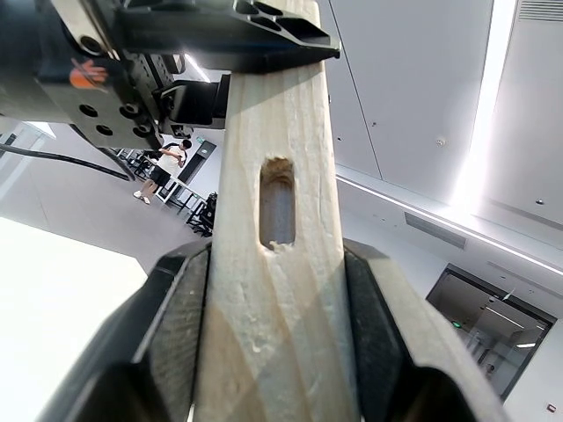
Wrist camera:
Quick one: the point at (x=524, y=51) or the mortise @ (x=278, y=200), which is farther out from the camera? the point at (x=524, y=51)
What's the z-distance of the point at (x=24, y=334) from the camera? about 341 millimetres
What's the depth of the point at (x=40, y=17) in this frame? about 107 millimetres
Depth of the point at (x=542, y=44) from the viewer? about 1264 millimetres
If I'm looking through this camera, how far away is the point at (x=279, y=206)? about 94 millimetres
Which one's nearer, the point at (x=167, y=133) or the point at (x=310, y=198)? the point at (x=310, y=198)
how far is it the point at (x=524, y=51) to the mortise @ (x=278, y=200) about 1984 millimetres
